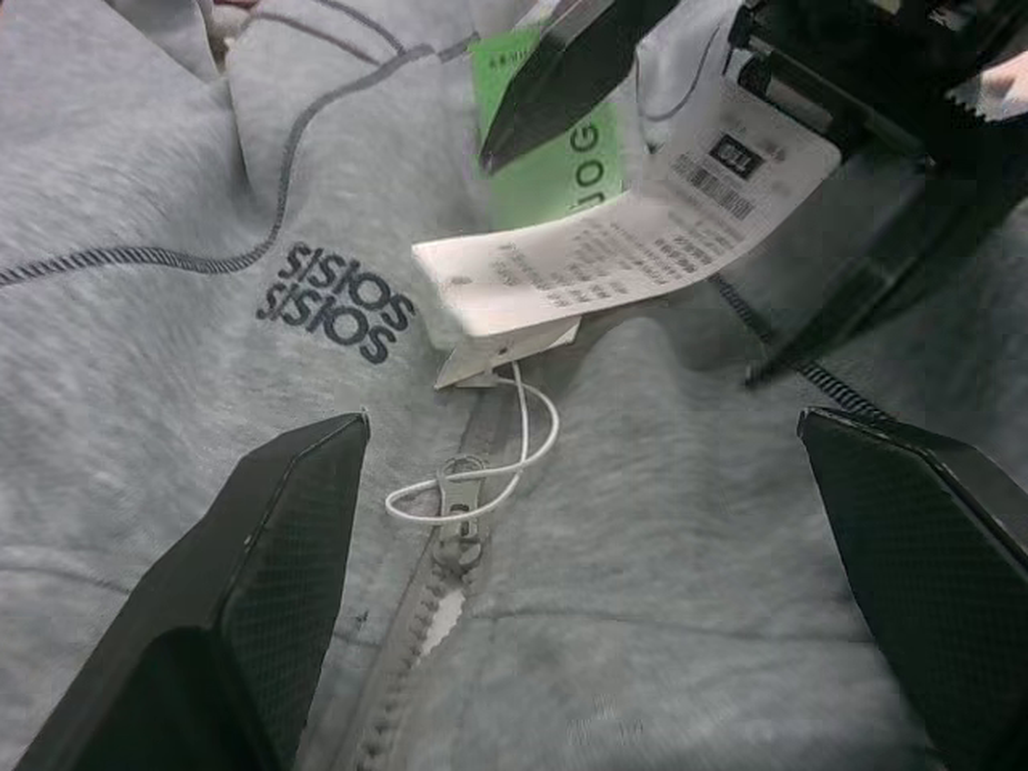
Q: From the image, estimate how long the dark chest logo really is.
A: 3.3 cm
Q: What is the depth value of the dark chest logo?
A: 14.9 cm
